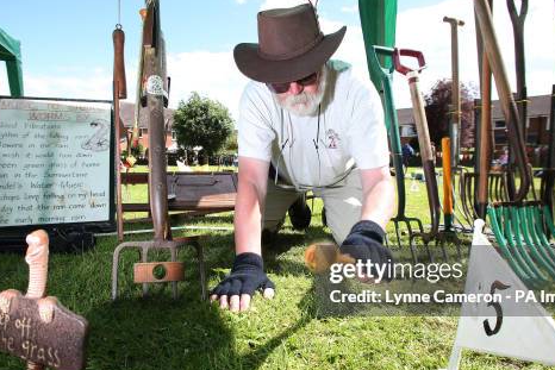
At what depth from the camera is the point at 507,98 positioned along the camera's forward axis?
8.63ft

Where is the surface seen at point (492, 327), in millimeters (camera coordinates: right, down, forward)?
(618, 413, 1235)

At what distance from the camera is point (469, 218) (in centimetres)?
361

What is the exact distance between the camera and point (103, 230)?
3543mm

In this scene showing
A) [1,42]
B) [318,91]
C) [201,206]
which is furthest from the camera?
[1,42]

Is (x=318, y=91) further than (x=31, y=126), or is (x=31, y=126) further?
(x=31, y=126)

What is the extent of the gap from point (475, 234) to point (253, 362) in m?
0.90

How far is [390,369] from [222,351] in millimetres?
632

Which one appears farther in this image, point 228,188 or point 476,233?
point 228,188

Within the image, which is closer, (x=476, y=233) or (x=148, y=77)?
(x=476, y=233)

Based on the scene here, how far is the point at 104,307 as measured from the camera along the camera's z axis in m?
1.96

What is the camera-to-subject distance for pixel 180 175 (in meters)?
4.62

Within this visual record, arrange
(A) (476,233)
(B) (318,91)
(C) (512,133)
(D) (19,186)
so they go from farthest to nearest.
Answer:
(D) (19,186)
(C) (512,133)
(B) (318,91)
(A) (476,233)

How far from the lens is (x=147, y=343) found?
1.62 metres

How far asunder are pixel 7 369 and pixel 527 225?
9.22 ft

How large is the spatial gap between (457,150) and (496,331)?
2642 mm

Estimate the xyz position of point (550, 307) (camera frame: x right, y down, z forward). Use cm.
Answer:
(140, 63, 223)

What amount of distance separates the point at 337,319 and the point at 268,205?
4.73ft

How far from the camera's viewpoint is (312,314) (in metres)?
2.07

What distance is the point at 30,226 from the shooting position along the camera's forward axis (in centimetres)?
328

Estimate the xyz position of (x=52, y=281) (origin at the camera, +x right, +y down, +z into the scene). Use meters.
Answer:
(-1.29, 0.56, 2.31)

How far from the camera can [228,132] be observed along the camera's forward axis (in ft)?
131

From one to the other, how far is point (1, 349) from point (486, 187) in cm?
282
